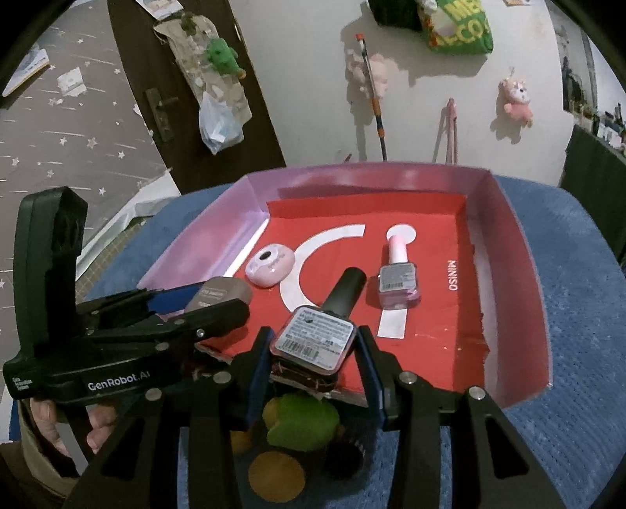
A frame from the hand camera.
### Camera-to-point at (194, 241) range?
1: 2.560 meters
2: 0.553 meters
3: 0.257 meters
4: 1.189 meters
3

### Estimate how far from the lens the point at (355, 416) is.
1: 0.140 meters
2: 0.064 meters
1

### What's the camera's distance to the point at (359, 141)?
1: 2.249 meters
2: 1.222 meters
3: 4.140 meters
2

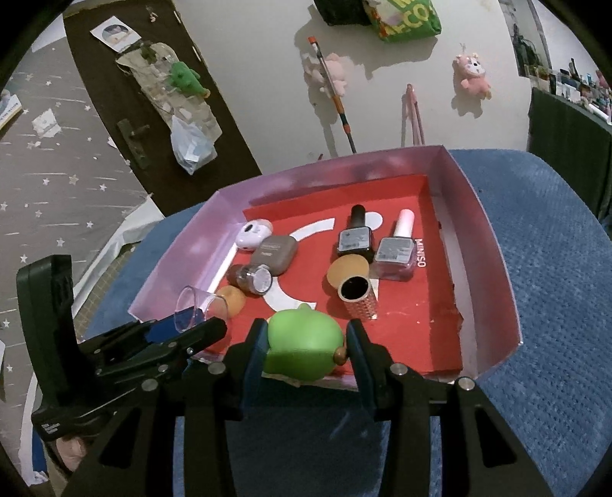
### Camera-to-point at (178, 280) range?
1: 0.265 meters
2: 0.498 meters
1

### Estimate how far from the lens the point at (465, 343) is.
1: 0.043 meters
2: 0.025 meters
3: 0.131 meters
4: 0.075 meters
3

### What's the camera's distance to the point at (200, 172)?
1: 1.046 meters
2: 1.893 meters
1

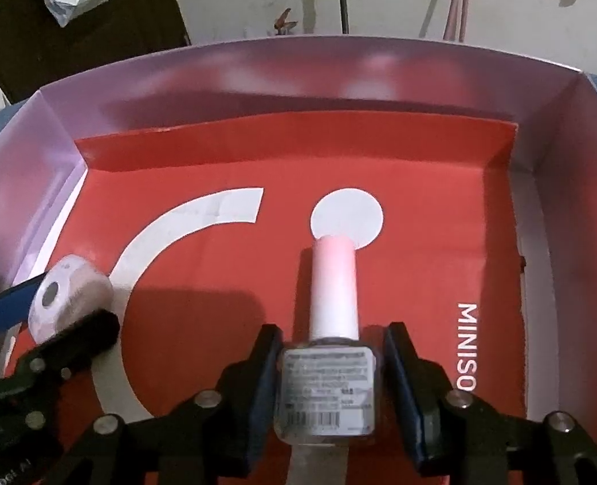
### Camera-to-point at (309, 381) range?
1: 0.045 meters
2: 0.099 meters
2

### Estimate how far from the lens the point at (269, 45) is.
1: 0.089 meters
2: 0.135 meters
2

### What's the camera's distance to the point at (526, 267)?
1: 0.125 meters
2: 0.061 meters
1

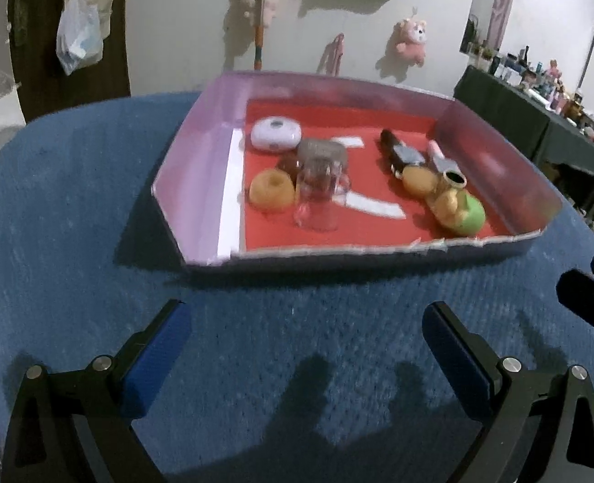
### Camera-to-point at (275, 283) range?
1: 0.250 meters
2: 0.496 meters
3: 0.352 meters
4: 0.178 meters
4

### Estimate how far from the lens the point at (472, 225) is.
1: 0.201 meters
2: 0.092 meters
1

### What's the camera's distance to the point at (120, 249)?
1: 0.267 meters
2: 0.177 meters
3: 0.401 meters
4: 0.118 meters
2

